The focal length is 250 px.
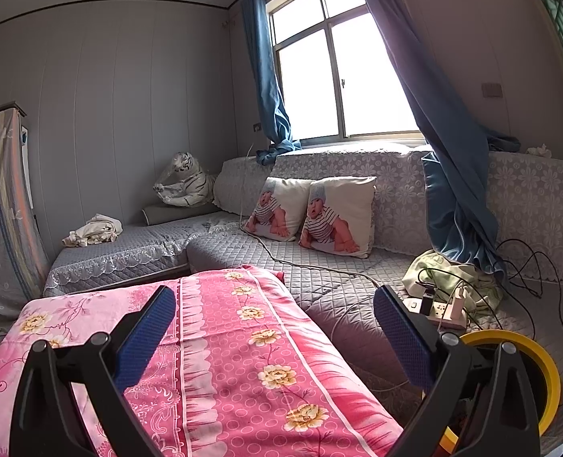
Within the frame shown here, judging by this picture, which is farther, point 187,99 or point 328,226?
point 187,99

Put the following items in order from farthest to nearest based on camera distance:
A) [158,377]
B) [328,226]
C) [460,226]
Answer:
[328,226]
[460,226]
[158,377]

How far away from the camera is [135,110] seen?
188.5 cm

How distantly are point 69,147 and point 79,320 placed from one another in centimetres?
208.0

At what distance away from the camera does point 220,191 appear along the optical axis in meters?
2.26

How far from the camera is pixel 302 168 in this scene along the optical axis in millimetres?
1558

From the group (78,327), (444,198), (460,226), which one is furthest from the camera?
(444,198)

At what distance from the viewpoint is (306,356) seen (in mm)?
340

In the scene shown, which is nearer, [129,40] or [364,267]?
[364,267]

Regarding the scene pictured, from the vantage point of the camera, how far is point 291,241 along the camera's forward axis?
1320mm

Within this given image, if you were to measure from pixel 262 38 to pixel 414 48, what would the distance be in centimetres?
148.2

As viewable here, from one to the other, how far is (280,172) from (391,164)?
0.81 meters

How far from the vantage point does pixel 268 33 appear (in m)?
1.77

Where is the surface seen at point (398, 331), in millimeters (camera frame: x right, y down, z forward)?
(45, 40, 82)

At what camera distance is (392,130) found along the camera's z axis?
1509 mm

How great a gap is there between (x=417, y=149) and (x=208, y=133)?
212.4 cm

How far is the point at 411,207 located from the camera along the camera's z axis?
99.7 cm

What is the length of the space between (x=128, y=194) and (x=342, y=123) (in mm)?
2018

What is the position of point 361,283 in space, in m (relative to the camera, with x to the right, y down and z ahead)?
(0.274, 0.189, 0.803)

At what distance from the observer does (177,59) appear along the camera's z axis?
6.612 feet

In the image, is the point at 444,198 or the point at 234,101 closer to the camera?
the point at 444,198

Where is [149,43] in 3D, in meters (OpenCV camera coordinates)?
(-1.396, -1.937, 1.764)

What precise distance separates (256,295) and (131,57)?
8.692 ft
